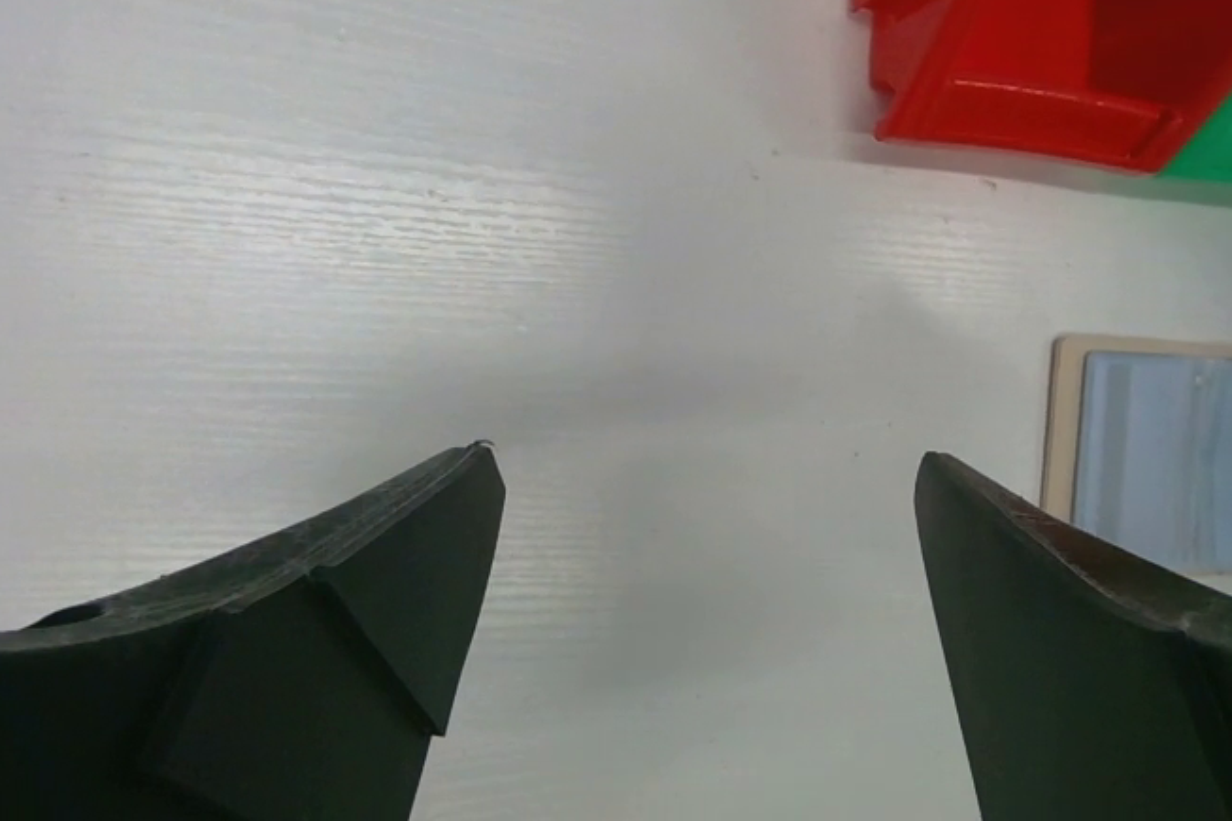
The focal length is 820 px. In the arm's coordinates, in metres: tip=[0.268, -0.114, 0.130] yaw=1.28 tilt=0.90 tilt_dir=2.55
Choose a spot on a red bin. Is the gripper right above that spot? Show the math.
Red bin: at (1076, 27)
Going straight down, the gripper lands at: (586, 412)
Offset right in the picture ≈ 0.194 m
Offset up in the picture ≈ 0.149 m
Picture right, in the arm's axes = (cos(yaw), sin(yaw)) = (cos(1.28), sin(1.28)) = (0.287, 0.958)
Picture up, in the arm's axes = (-sin(yaw), cos(yaw)) = (-0.958, 0.287)
Move = offset right × picture right + offset up × picture up = 0.194 × (0.287, 0.958) + 0.149 × (-0.958, 0.287) = (-0.087, 0.229) m
Goal = tip + move = (0.268, -0.114) + (-0.087, 0.229) = (0.181, 0.115) m
Distance to move = √((-0.087)² + 0.229²) = 0.245 m
Lined up (within 0.02 m)? 0.245 ≥ 0.02, so no
